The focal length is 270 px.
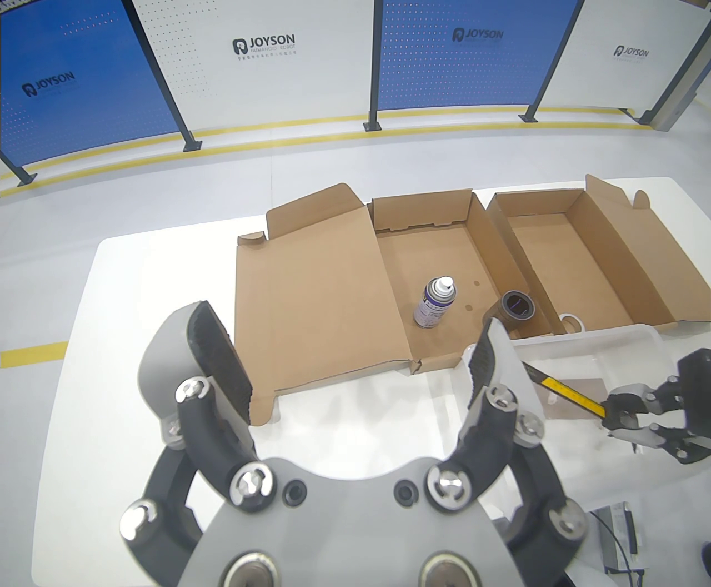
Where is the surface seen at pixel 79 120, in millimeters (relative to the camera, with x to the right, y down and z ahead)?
(-1982, -1345, 1761)

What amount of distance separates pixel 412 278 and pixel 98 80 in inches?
100.32

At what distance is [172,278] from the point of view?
0.50 metres

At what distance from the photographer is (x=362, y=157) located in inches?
76.45

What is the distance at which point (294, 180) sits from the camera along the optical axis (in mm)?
1827

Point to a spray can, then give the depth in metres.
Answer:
(433, 302), 0.382 metres

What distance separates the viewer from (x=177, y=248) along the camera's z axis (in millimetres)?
535

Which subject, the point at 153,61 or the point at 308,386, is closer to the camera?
the point at 308,386

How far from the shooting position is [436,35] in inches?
67.66

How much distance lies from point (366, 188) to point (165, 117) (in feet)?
5.31

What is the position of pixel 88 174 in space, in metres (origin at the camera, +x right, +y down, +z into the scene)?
(-2.007, -0.992, 1.897)

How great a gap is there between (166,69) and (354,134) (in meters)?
1.35

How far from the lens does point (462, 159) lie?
1928 millimetres

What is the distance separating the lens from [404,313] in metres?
0.47

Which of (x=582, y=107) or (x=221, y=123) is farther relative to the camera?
(x=582, y=107)

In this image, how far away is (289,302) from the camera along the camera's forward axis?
453 millimetres

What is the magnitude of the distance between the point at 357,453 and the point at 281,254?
1.181 ft

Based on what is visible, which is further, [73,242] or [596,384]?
[73,242]
